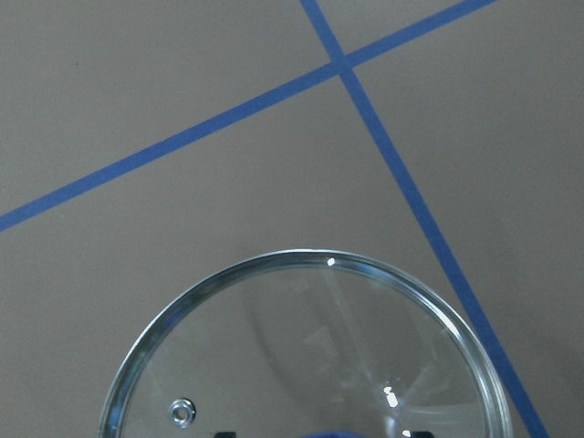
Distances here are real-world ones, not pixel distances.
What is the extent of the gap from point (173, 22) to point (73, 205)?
0.477ft

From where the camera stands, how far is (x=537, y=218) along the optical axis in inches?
10.80

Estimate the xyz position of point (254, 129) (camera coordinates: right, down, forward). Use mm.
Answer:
(-26, -62, 287)

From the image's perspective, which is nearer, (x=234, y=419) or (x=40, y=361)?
(x=234, y=419)

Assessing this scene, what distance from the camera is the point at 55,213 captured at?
285mm

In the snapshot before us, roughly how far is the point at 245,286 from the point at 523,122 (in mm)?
212

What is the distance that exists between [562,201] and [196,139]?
0.24 m

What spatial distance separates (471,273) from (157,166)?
0.22m

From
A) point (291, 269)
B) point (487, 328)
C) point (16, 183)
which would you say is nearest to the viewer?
point (291, 269)

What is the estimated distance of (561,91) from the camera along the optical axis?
28.4cm

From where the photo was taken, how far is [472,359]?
20.2cm

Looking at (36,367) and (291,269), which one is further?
(36,367)

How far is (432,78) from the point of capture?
0.29 metres

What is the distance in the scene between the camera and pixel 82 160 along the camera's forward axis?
0.946 feet

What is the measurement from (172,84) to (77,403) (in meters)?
0.22

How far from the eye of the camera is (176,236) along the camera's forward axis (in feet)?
0.92

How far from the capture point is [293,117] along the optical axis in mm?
288

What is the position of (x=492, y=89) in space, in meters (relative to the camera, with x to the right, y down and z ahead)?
(0.135, -0.088, 0.286)

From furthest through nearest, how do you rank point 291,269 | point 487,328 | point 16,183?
point 16,183 → point 487,328 → point 291,269

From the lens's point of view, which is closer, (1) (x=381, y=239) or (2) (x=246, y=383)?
(2) (x=246, y=383)

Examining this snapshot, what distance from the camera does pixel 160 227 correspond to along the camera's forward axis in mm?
281

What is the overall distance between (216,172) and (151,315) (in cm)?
10.3

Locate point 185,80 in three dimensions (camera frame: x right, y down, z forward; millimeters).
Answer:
(-74, -97, 293)
